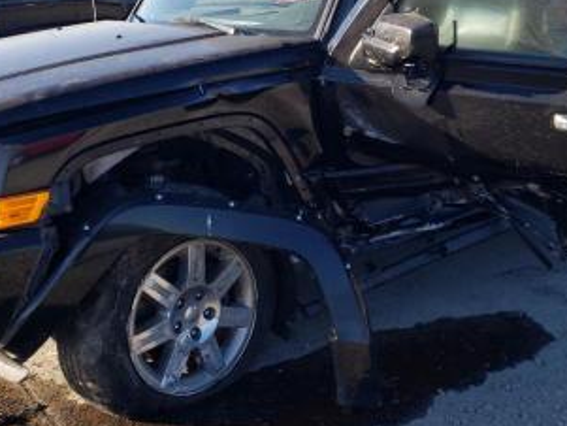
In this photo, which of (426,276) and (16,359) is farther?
(426,276)

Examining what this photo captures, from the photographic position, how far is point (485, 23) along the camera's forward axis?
3823mm

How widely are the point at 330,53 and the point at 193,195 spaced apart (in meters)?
0.94

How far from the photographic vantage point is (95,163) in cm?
337

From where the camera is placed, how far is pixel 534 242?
4378 mm

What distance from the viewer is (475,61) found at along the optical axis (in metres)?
3.76

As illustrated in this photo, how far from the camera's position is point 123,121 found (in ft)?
10.8

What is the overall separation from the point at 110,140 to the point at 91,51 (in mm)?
709

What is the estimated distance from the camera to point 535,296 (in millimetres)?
4526

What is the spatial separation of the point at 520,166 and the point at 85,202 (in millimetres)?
1709

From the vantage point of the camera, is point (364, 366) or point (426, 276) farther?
point (426, 276)

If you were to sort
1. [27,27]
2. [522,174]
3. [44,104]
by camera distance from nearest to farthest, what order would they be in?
[44,104] < [522,174] < [27,27]

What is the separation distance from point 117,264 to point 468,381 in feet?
4.80

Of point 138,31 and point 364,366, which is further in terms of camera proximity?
point 138,31

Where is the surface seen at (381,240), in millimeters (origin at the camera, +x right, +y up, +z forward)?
(428, -117, 4095)

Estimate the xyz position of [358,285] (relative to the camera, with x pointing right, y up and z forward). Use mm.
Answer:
(285, -271, 3560)

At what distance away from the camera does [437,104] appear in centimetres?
376

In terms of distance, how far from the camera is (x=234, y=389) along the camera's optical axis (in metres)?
3.75

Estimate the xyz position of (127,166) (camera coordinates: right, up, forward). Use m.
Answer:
(-0.58, 0.17, 3.52)

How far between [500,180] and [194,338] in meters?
1.46

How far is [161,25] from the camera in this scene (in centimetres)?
443

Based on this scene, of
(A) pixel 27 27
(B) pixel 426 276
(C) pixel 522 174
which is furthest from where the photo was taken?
(A) pixel 27 27

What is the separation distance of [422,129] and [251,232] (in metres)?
0.89
